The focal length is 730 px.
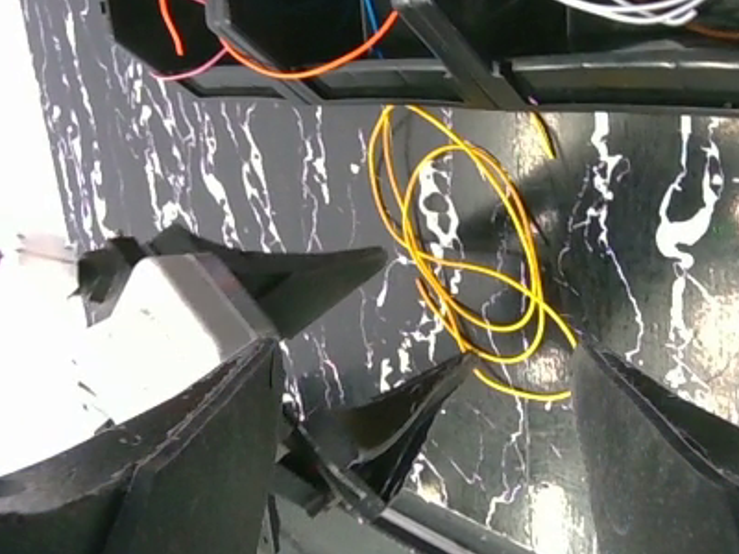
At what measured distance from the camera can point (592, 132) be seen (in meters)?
0.28

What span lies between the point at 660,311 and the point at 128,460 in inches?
9.51

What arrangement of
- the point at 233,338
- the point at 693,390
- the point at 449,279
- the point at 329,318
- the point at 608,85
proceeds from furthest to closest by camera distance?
the point at 329,318 → the point at 449,279 → the point at 693,390 → the point at 608,85 → the point at 233,338

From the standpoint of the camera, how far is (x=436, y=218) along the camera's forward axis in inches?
14.28

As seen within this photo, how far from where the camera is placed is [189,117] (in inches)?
20.61

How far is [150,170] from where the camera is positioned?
1.943 ft

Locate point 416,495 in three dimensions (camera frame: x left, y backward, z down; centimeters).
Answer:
(-2.9, -44.1, 13.3)

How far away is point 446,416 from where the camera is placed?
399 millimetres

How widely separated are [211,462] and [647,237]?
22.2cm

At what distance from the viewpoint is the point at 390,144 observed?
1.225 ft

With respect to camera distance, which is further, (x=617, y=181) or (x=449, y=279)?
(x=449, y=279)

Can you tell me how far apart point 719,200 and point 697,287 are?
35 mm

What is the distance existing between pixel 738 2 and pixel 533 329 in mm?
166

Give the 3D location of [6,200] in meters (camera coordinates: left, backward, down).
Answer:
(0.380, -0.791, -0.081)

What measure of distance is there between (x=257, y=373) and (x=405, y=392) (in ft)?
0.54

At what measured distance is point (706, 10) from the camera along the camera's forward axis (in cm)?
22.9

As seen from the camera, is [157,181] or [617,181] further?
[157,181]

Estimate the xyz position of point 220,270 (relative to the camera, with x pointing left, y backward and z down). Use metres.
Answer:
(0.041, -0.208, -0.002)

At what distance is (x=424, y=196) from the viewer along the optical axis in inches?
14.39

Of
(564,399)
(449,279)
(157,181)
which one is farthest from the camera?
(157,181)

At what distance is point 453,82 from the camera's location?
27.4 centimetres

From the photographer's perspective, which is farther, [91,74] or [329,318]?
[91,74]

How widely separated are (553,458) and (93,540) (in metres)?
0.31
